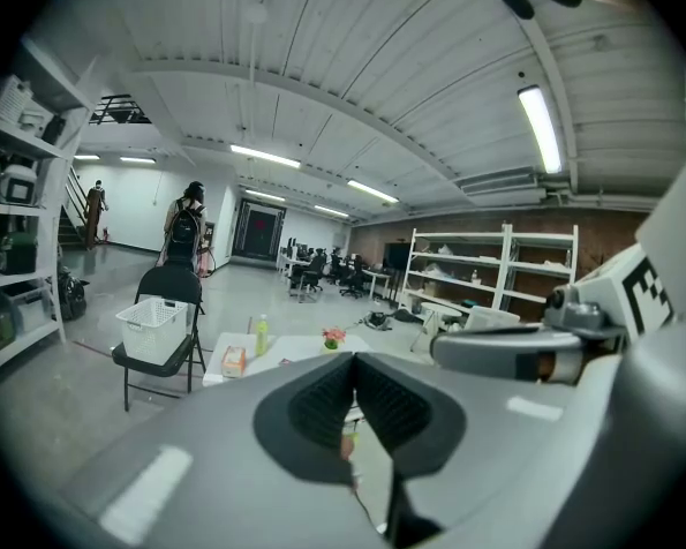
Where along the depth axis is the bottle at (261, 333), counting from the camera? Report lengths in meters. Its depth is about 0.87 meters.
Where along the depth axis is point (474, 260), counting from the camera? Report lengths in meters. Its depth is about 2.39 meters.
Where along the depth axis is point (488, 301), counting from the camera? Report lengths in meters. Its depth is about 2.47 meters.
Where along the depth axis is point (280, 114), counting from the camera? Report lengths in meters. Its depth is about 1.84 meters.
